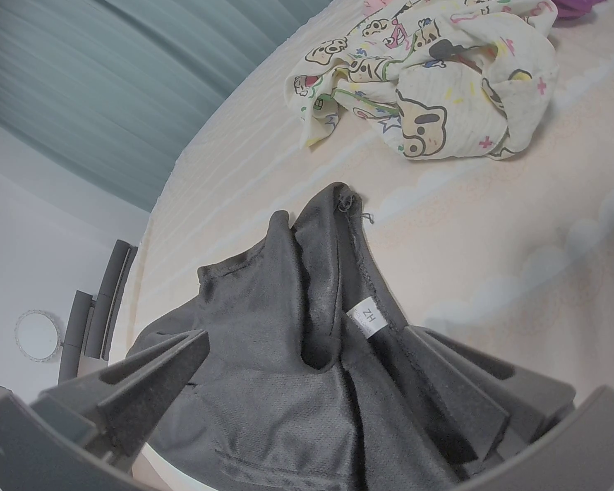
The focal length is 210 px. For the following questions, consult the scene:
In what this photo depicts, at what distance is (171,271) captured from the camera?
1.328ft

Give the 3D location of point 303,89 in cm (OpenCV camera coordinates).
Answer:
(-0.3, -16.5, 19.5)

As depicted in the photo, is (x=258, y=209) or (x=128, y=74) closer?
(x=258, y=209)

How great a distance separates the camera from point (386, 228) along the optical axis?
0.14 metres

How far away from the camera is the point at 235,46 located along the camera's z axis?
0.96 metres

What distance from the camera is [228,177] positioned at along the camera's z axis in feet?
1.23

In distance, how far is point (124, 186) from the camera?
6.019 feet

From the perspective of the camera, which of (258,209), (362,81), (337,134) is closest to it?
(362,81)

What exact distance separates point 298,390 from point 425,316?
90 millimetres

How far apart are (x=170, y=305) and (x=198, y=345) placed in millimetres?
341

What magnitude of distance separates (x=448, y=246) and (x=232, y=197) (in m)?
0.30

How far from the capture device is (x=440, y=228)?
0.378ft

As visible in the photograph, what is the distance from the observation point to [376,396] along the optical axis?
9.7cm

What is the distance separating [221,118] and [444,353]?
97.0cm

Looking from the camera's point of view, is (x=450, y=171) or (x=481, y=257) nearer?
(x=481, y=257)

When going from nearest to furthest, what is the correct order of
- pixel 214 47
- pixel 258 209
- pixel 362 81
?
pixel 362 81 → pixel 258 209 → pixel 214 47

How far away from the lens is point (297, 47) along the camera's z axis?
51.0 cm

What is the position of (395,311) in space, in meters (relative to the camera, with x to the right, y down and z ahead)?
(0.049, 0.037, 0.113)

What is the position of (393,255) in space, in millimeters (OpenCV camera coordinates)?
(54, 7, 130)

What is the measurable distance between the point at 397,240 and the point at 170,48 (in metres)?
1.73

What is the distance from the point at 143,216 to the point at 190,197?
7.623 ft

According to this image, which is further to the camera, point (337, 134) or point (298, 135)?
point (298, 135)

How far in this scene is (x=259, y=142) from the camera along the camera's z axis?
342 mm
